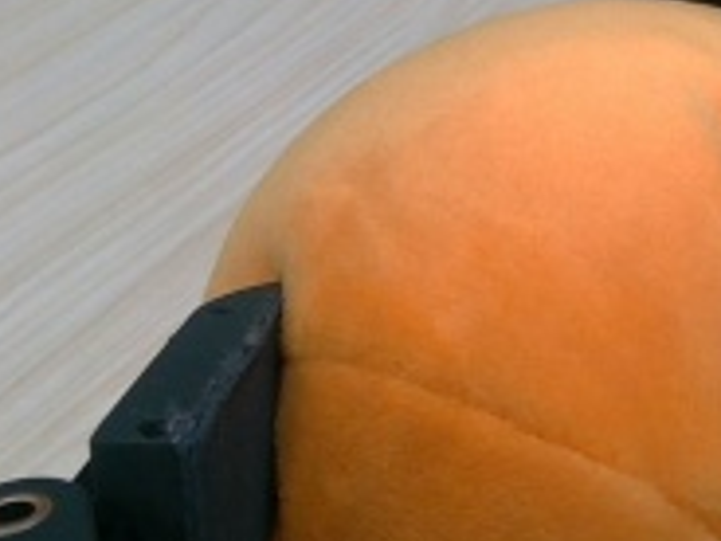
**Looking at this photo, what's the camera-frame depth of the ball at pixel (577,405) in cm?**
7.8 cm.

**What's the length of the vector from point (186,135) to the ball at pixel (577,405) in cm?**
21.1 cm.

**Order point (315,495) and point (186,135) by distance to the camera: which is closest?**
Point (315,495).

